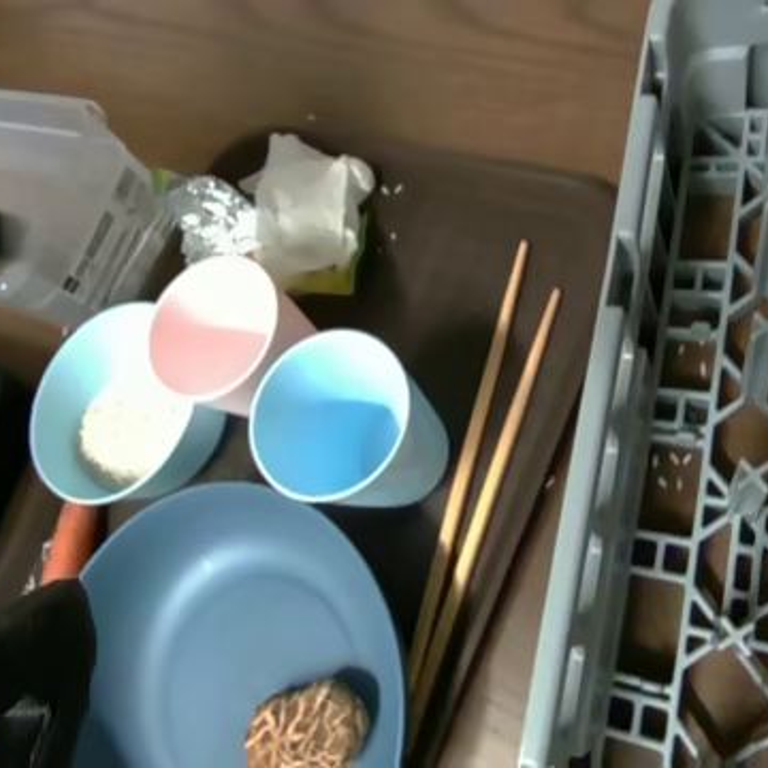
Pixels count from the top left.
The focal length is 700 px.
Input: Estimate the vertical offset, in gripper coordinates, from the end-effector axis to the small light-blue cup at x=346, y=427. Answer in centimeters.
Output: 10.0 centimeters down
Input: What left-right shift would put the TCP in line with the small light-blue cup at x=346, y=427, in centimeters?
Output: 5.3 centimeters to the left
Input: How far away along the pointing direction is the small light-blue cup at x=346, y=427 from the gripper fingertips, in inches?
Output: about 9.6 inches
